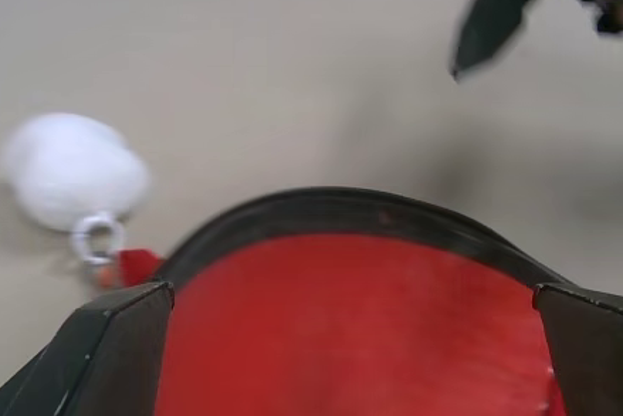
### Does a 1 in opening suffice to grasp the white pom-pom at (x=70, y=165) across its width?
No.

